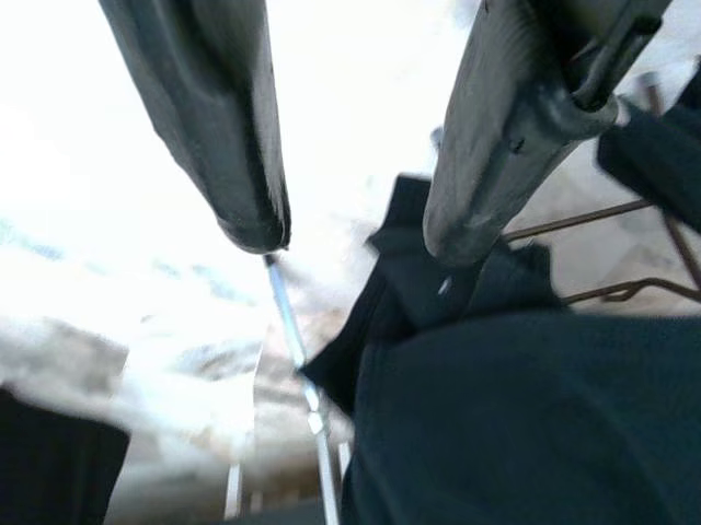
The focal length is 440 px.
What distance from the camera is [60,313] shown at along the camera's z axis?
1014mm

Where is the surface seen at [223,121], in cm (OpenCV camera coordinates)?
(-1.8, -2.1, 6.2)

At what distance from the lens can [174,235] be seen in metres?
0.93

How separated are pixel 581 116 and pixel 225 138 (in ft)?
0.16

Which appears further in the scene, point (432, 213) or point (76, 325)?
point (76, 325)

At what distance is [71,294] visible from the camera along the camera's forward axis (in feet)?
3.23

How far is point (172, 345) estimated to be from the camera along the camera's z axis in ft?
3.76

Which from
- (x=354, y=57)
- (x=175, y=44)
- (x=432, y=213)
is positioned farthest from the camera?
(x=354, y=57)

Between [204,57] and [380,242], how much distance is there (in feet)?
0.77

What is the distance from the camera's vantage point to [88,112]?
75.0cm

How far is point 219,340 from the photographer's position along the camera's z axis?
1.16m

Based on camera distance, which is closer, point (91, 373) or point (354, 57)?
point (354, 57)

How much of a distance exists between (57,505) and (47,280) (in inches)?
19.42

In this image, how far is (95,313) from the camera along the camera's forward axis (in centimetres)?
103.1

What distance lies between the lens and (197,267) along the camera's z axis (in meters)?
0.99

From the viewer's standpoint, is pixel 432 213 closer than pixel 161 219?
Yes

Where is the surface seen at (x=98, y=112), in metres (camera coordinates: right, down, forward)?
(-0.434, -0.268, 0.752)

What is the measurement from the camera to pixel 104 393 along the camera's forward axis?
1232 millimetres

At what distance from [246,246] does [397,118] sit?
0.79 m

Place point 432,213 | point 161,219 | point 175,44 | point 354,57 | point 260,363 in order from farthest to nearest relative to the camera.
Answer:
point 260,363
point 161,219
point 354,57
point 432,213
point 175,44

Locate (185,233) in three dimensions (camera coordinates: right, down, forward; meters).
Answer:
(-0.347, -0.073, 0.924)

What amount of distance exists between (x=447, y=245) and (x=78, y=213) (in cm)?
95.5

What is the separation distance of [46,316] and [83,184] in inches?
15.12
